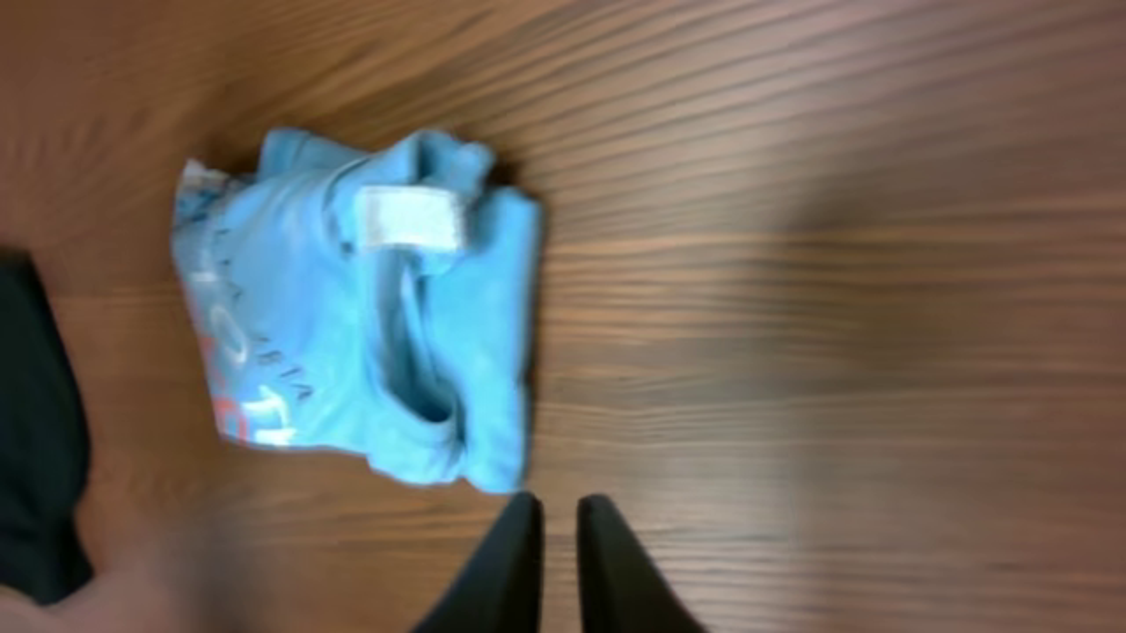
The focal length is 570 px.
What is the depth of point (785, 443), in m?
0.28
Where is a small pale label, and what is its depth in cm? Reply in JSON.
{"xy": [412, 217], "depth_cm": 25.8}
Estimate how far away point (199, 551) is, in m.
0.50
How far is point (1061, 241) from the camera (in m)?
0.22
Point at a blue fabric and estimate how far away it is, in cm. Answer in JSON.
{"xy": [365, 340], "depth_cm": 30.1}
